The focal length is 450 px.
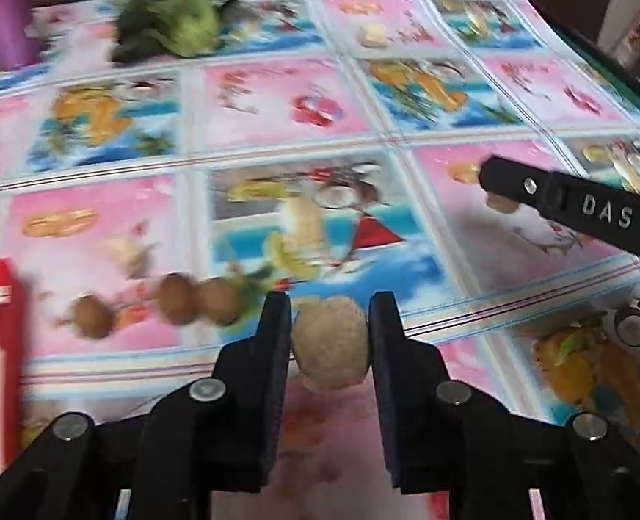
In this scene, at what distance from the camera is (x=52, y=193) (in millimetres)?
270

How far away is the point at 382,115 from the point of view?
34.5 centimetres

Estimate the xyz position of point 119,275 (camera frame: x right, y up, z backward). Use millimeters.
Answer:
(-112, -11, -237)

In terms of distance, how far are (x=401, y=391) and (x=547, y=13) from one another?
686 mm

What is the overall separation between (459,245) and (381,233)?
0.159 ft

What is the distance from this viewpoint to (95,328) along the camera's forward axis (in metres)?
0.202

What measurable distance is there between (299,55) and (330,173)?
177 mm

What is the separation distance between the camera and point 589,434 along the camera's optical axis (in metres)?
0.065

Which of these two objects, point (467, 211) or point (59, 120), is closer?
point (467, 211)

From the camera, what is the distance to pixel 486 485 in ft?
0.190

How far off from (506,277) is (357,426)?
12.6cm

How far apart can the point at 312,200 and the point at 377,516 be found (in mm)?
188

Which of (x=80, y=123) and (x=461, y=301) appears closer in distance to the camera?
(x=461, y=301)

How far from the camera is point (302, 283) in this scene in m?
0.244

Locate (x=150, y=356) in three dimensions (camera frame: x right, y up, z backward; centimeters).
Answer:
(-8.3, -4.9, -20.9)

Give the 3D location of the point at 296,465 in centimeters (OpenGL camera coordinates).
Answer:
(-1.0, -9.0, -18.2)

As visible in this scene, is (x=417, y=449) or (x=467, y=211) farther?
(x=467, y=211)

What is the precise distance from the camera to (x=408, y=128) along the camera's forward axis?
13.22 inches

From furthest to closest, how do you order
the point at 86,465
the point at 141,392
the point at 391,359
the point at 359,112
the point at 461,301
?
the point at 359,112
the point at 461,301
the point at 141,392
the point at 391,359
the point at 86,465

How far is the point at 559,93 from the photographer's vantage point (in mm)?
402

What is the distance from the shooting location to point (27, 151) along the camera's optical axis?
29.6 centimetres

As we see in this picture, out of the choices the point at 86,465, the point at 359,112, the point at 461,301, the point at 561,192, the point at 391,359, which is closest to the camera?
the point at 86,465

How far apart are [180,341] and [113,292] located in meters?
0.050
